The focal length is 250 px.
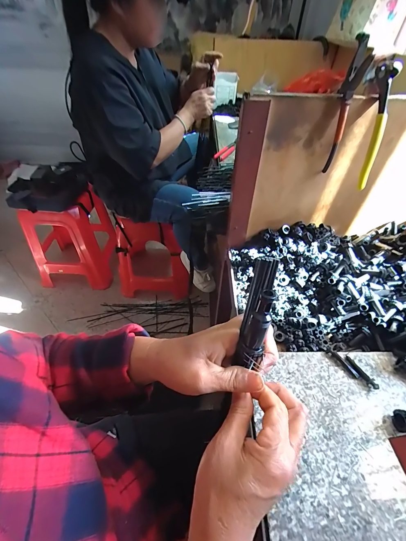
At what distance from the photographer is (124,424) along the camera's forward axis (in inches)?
17.04

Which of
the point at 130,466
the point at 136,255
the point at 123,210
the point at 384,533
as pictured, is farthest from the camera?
the point at 136,255

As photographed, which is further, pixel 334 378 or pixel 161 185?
pixel 161 185

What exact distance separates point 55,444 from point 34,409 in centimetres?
3.5

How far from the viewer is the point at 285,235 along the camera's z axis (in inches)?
19.96

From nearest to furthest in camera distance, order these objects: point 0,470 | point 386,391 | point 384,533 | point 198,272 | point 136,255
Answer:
point 0,470
point 384,533
point 386,391
point 198,272
point 136,255

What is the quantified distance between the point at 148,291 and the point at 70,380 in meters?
1.169

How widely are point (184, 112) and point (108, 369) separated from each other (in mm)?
919

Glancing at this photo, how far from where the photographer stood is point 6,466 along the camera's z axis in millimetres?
178

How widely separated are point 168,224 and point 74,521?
3.288 feet

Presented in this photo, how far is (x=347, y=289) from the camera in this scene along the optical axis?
0.432 meters

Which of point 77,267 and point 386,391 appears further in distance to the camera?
point 77,267

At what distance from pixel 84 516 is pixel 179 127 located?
974mm

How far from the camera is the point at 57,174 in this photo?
49.41 inches

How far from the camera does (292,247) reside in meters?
0.487

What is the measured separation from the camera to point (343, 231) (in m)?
0.536

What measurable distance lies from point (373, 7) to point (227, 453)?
58.68 inches

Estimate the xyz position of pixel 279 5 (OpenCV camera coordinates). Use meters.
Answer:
(0.578, -2.011, 1.917)

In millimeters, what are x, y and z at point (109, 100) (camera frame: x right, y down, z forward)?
(-268, -490, 727)

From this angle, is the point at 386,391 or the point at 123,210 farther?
the point at 123,210

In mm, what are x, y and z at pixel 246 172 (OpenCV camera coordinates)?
(75, -170, 441)

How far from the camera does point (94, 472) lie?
0.731 ft

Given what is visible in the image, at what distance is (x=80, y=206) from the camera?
4.296ft
